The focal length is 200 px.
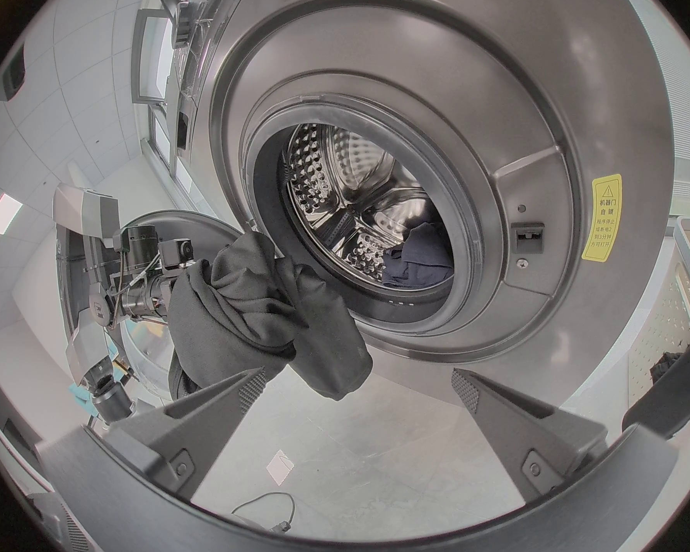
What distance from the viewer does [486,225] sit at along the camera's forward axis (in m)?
0.11

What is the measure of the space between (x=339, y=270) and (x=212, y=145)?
0.30m

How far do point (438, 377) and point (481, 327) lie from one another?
19.3cm

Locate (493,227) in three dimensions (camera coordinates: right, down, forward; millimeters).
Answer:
(97, -32, 110)

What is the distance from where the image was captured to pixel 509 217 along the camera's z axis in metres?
0.10

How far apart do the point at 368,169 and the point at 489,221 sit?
40.6 centimetres

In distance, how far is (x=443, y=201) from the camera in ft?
0.39

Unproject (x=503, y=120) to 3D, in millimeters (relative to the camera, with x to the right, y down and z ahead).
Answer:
(78, -77, 66)

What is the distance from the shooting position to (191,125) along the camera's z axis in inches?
8.18

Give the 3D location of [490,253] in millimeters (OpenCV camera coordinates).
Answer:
(103, -16, 122)

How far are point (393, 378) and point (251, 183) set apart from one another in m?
0.53

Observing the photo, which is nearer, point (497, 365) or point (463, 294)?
point (463, 294)

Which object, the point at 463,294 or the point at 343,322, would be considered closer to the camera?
the point at 463,294

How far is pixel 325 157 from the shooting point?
495 millimetres

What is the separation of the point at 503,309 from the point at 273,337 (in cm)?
19.9

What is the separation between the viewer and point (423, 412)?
420 millimetres

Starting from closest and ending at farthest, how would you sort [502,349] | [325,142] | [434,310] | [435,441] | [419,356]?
[502,349] → [434,310] → [419,356] → [435,441] → [325,142]

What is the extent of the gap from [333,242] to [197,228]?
30.5 cm

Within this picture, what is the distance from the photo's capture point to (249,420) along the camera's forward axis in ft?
2.08

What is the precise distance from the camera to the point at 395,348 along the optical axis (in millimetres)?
342

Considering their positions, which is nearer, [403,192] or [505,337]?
[505,337]

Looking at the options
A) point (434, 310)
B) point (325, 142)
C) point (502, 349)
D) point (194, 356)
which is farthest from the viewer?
point (325, 142)

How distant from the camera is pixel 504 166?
0.270ft
